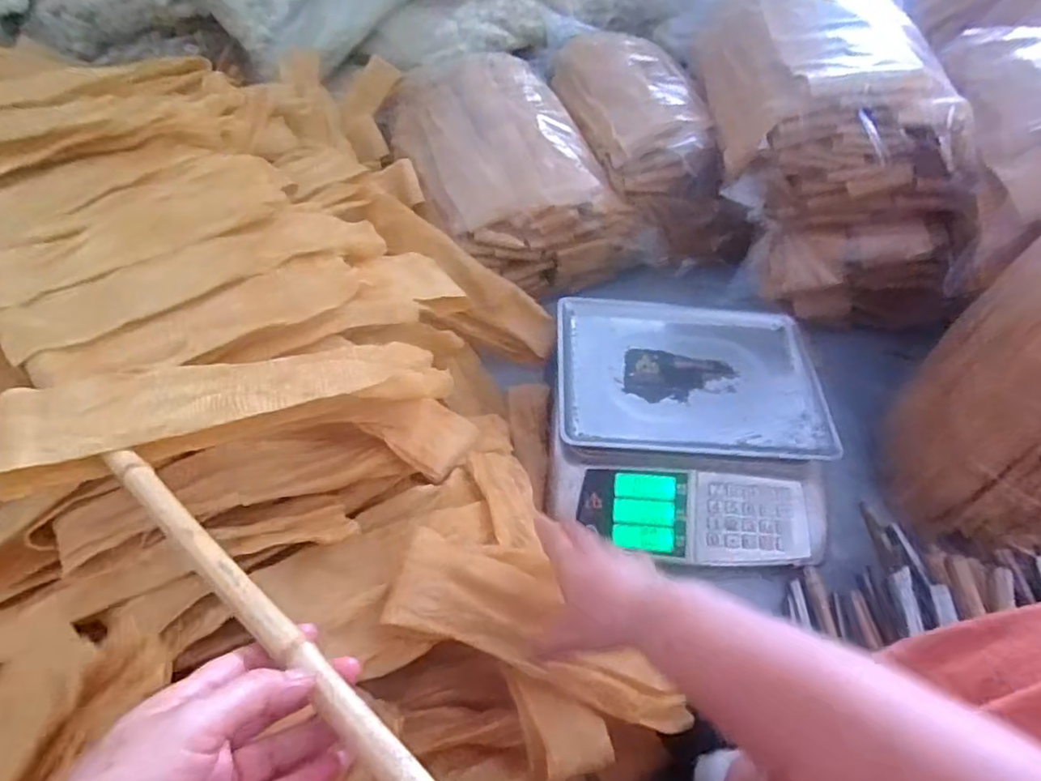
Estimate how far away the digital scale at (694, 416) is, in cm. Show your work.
Edge pixels: (550, 442), (841, 442)
Physical span: about 37.7 cm
Apparent span = 841 - 550 = 291 px
Focal length: about 630 px
Distance = focal length * physical span / apparent span = 630 * 37.7 / 291 = 81.6 cm
